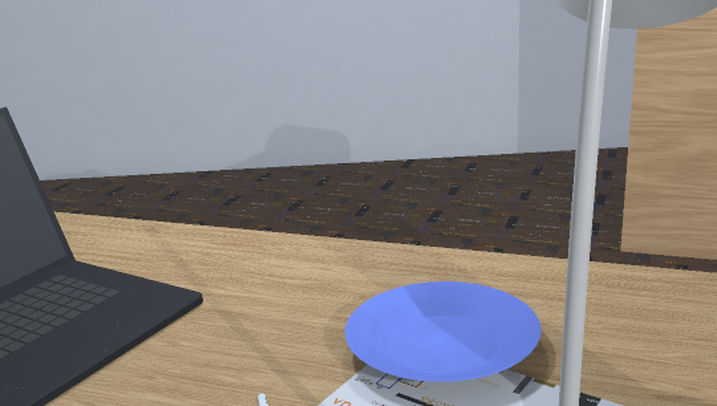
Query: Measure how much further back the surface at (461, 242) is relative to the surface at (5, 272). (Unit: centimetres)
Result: 151.9 cm.
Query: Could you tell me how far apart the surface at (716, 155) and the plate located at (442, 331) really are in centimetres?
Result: 162.0 cm.
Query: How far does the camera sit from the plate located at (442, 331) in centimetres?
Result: 81.6 cm.
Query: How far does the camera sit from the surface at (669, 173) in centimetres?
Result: 219.4 cm.
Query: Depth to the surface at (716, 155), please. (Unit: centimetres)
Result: 213.2 cm.
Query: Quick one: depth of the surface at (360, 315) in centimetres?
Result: 82.5 cm.
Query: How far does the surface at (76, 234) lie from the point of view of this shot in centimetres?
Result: 115.5 cm.
